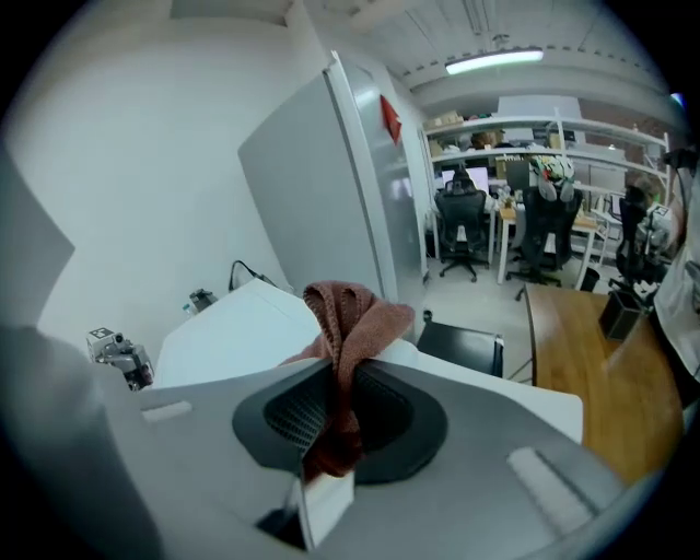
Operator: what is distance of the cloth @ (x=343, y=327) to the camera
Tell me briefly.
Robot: In camera coordinates, the cloth @ (x=343, y=327) has a depth of 10.0cm.
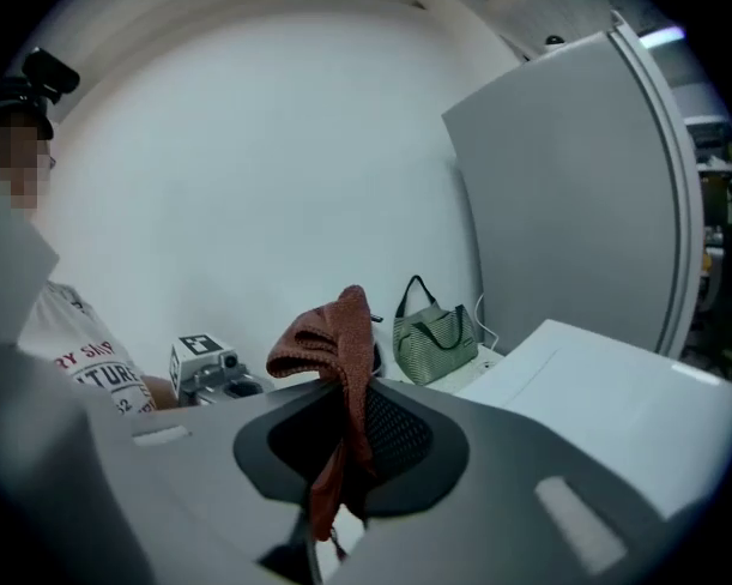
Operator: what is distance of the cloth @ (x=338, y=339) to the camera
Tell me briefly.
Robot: In camera coordinates, the cloth @ (x=338, y=339) has a depth of 10.1cm.
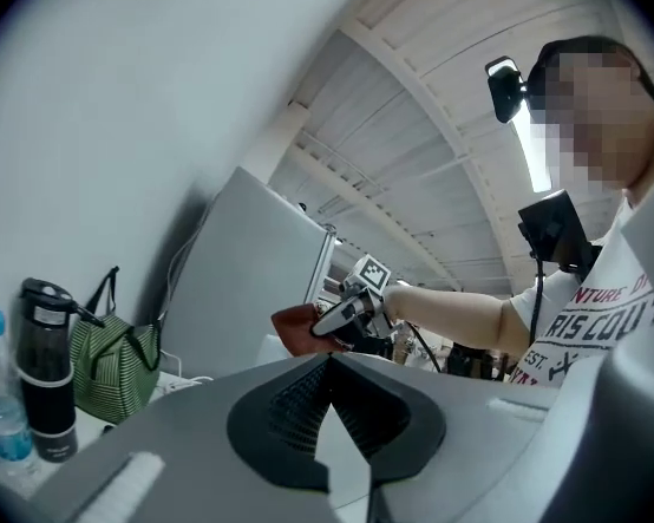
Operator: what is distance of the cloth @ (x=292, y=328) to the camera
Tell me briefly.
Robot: In camera coordinates, the cloth @ (x=292, y=328) has a depth of 29.7cm.
